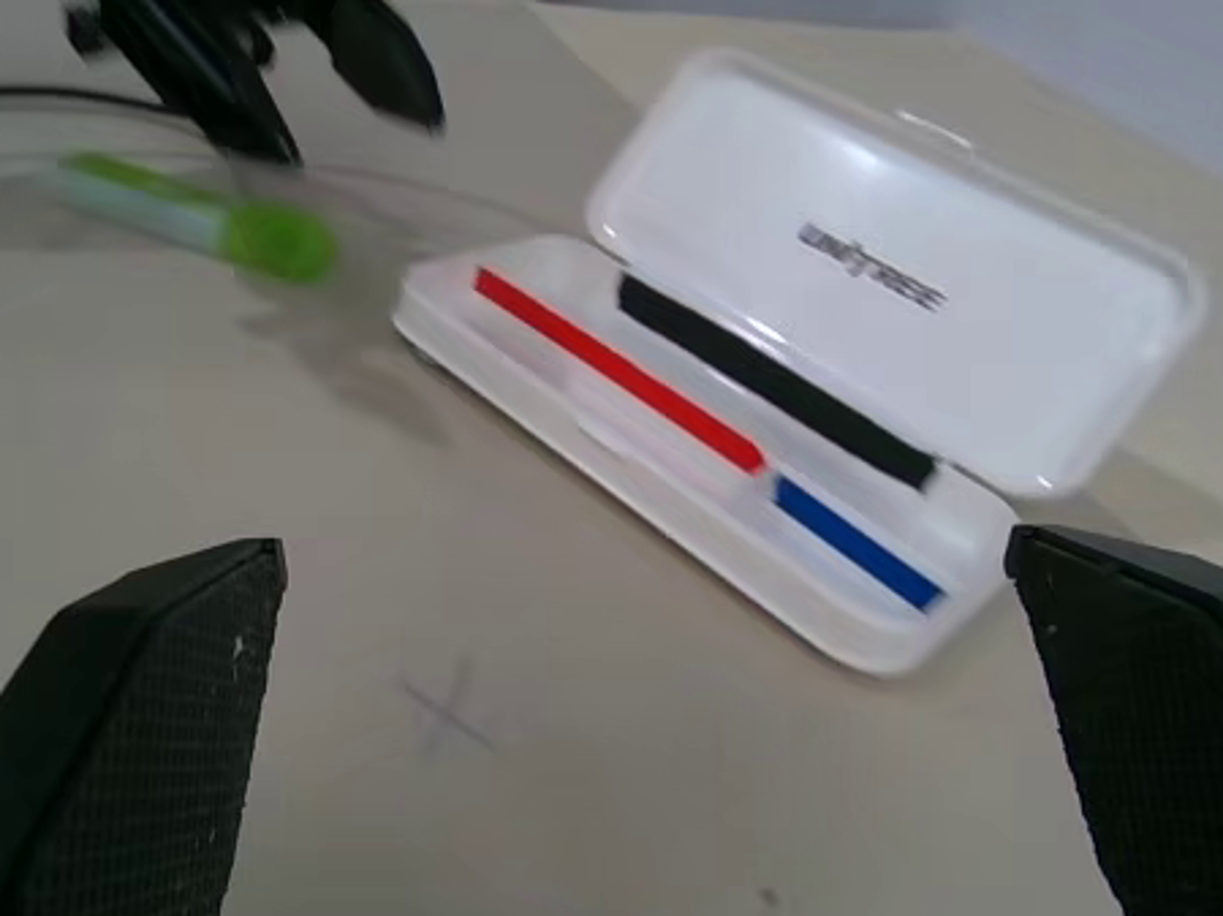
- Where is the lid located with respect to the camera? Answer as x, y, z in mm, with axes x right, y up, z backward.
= [125, 56, -327]
